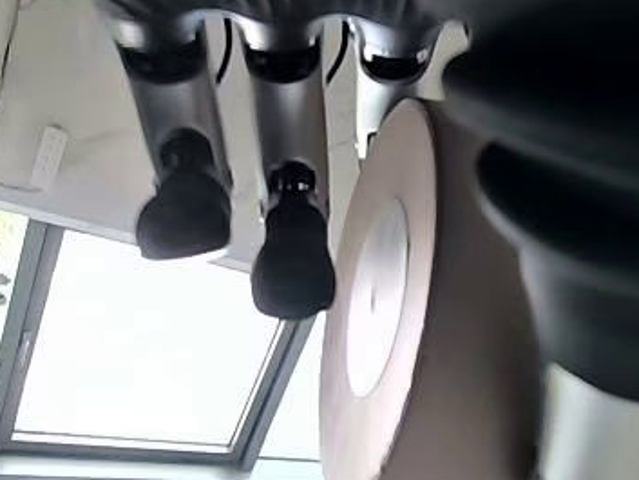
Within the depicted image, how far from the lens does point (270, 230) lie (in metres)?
0.121

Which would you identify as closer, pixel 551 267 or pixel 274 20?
pixel 551 267

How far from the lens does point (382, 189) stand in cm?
11.9

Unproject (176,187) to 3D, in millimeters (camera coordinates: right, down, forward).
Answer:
(-29, -10, 121)

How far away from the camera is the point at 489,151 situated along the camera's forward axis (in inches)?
2.69

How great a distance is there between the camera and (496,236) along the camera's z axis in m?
0.089

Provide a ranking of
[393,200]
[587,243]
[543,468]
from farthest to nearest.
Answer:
[393,200]
[543,468]
[587,243]

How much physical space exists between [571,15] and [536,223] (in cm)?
2.1

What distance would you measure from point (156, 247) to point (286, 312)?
0.029 meters

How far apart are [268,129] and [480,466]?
0.282 feet

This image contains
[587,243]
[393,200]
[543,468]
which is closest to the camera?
[587,243]

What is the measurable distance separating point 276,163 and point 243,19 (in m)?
0.036

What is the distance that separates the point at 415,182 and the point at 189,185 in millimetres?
48

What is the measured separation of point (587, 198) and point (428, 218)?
3.8cm

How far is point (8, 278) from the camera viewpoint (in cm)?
193.7

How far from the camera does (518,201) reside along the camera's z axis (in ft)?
0.205

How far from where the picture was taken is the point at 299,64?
0.403 feet

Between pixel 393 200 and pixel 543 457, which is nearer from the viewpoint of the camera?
pixel 543 457

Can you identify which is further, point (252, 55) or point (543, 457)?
point (252, 55)

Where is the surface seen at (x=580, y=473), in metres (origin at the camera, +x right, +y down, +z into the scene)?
(0.039, 0.035, 0.077)

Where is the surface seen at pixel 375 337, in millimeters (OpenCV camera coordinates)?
(11, 19, 108)

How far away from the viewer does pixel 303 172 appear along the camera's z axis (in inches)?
5.28

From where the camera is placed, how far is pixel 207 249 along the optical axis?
0.391ft
